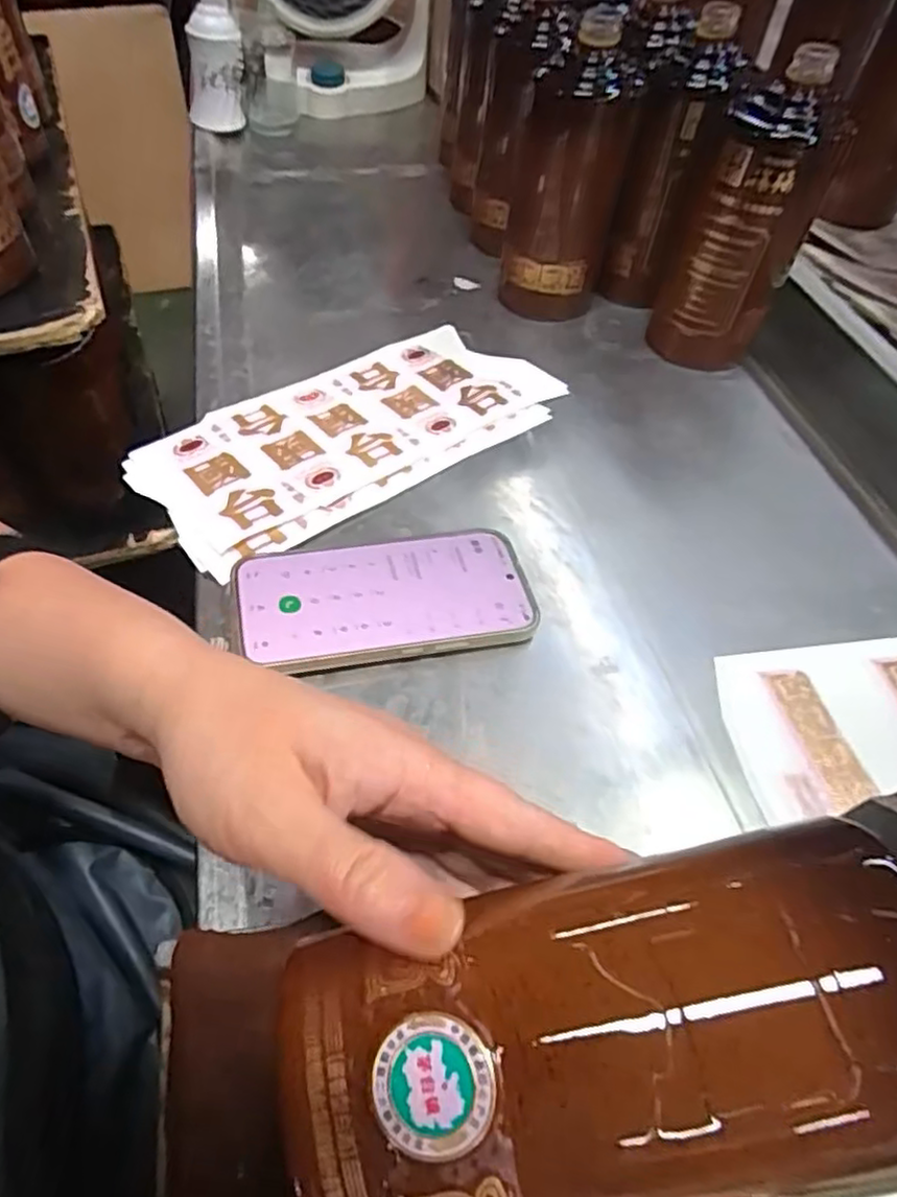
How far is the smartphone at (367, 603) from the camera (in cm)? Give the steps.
Edges: (236, 622), (527, 583)
True size across the line of sight ≈ 15.8 cm
Apparent size = √((527 − 236)² + (622 − 583)²) = 294 px
Focal length ≈ 700 px
Depth = focal length × true size / apparent size = 700 × 15.8 / 294 = 37.6 cm
